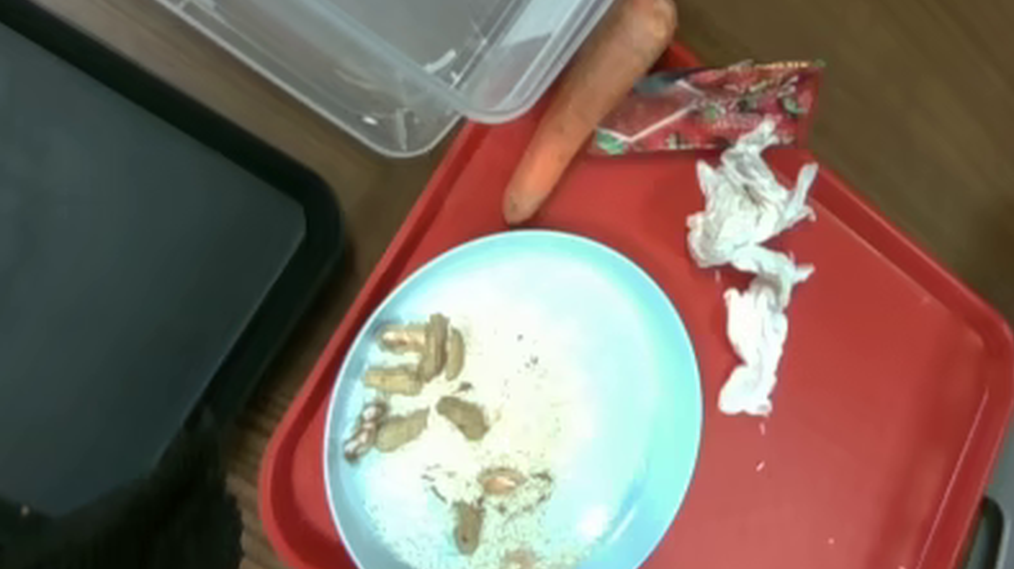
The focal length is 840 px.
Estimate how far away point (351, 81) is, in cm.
37.1
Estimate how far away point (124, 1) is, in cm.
32.8
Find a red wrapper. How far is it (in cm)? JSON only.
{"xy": [688, 109], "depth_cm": 43.4}
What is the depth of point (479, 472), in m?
0.382
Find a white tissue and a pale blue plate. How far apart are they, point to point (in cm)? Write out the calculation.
White tissue: at (750, 209), depth ≈ 44.7 cm
Pale blue plate: at (562, 274), depth ≈ 40.7 cm
Offset in the image plane ≈ 10.2 cm
Depth offset = 44.7 - 40.7 = 4.0 cm
Straight-line distance = √(offset in the image plane² + depth offset²) = √(10.2² + 4.0²) = 11.0 cm
